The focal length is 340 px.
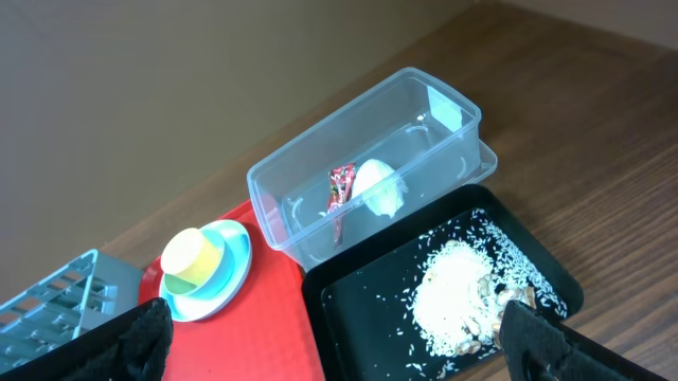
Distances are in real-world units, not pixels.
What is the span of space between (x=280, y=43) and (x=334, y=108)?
168 millimetres

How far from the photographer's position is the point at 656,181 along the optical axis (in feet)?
1.265

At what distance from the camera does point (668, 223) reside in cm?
35.5

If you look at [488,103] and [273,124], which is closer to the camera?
[488,103]

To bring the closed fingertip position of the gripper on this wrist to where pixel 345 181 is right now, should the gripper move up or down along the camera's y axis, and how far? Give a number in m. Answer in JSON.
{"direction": "up", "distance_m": 0.047}

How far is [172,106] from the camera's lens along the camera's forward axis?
0.670m

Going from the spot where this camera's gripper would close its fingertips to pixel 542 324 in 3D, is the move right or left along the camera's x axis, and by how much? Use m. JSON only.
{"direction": "right", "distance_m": 0.047}

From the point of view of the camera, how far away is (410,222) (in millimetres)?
455

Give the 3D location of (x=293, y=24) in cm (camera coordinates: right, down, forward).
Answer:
(-8.0, -31.5, 65.5)

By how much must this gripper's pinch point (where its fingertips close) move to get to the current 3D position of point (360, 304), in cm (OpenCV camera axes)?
(3.2, 11.3, 34.4)

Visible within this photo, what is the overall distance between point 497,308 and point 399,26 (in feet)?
1.964

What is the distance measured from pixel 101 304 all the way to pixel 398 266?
1.546ft

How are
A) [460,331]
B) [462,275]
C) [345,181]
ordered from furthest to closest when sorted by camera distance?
[345,181]
[462,275]
[460,331]

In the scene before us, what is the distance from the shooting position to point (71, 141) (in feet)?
2.112

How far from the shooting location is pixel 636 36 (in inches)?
20.57

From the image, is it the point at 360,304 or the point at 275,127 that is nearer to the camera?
the point at 360,304

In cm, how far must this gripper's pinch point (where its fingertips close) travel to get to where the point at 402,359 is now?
33.1

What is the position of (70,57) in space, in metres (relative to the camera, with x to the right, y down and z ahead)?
(-0.442, -0.219, 0.567)

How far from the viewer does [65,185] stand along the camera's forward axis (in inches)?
27.18

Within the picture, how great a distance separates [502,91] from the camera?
0.568 m

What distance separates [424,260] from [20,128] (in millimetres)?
720

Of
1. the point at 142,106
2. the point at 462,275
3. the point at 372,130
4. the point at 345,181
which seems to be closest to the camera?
the point at 462,275

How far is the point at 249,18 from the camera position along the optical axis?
62.4 centimetres

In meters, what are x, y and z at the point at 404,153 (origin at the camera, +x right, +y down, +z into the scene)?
(0.112, -0.057, 0.564)

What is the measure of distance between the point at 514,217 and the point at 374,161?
0.211 m

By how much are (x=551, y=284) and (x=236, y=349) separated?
1.313 ft

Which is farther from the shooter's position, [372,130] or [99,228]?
[99,228]
